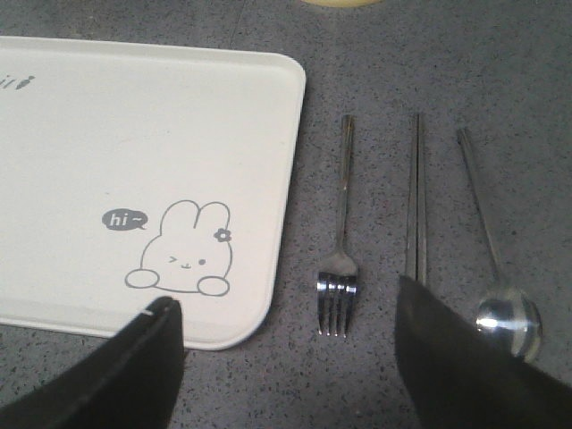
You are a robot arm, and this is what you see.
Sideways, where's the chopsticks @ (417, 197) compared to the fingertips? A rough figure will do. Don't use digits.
Nine centimetres right
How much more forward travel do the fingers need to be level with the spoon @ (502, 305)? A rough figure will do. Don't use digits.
Thirteen centimetres
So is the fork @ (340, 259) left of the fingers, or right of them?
Right
